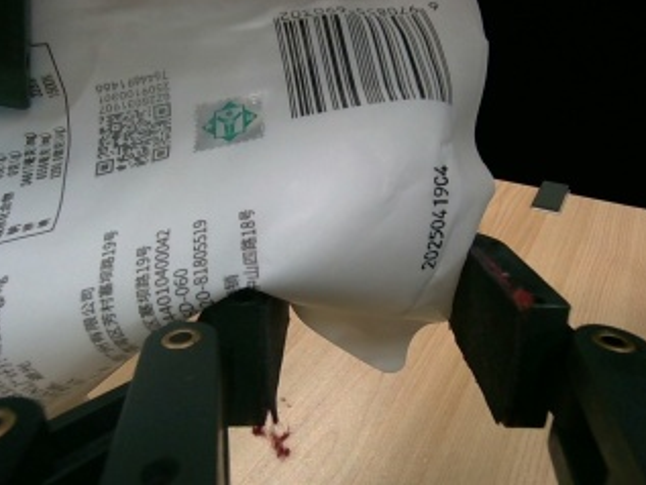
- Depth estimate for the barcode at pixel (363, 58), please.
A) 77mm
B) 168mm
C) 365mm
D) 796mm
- A) 77mm
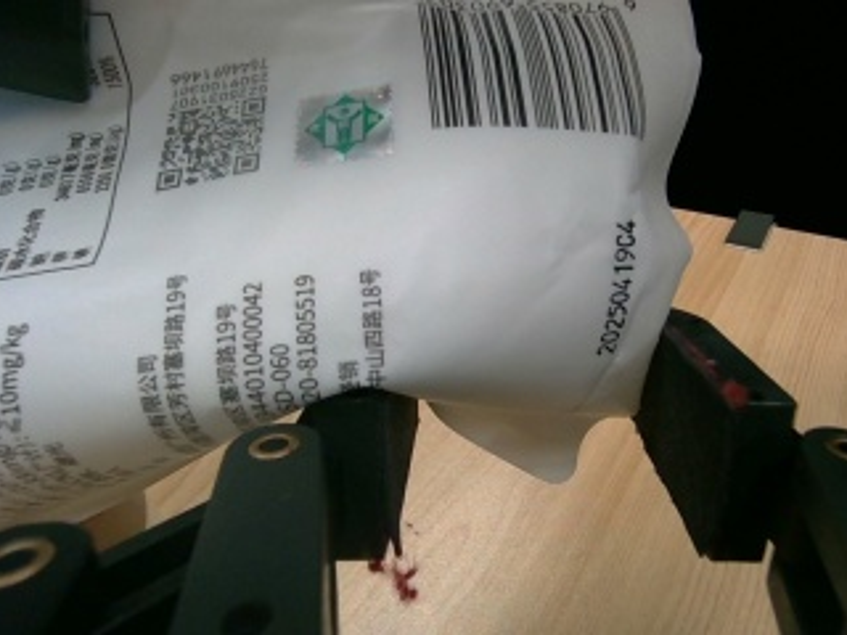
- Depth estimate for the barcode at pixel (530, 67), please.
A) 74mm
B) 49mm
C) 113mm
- A) 74mm
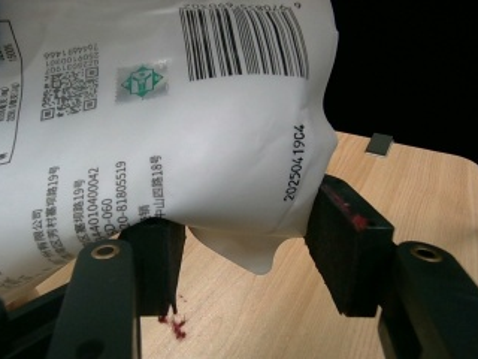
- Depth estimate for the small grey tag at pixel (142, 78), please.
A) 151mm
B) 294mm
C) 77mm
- C) 77mm
